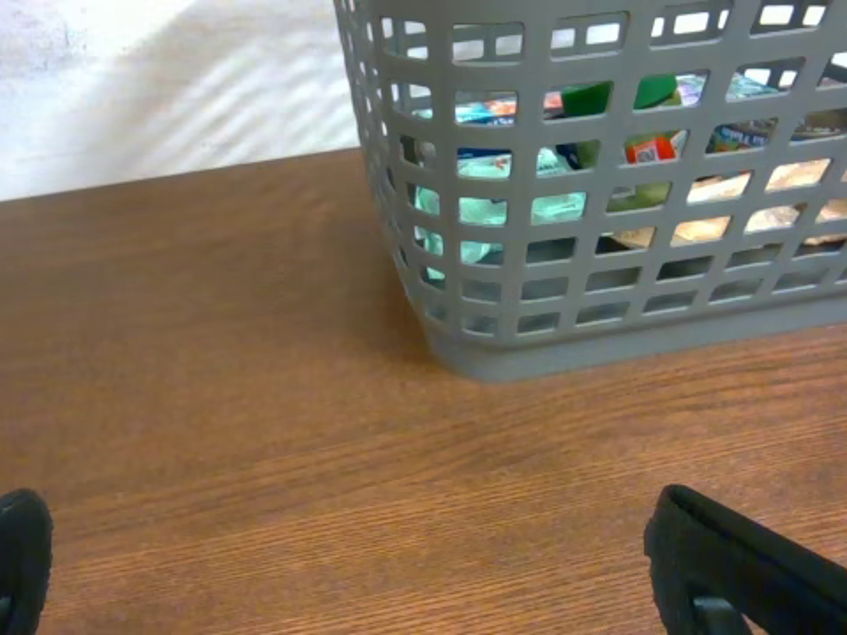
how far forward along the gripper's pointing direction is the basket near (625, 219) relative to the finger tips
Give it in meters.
Roughly 0.177 meters.

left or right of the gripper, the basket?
Right.

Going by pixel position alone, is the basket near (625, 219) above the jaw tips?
Yes.

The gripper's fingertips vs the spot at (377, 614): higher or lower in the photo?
Higher.

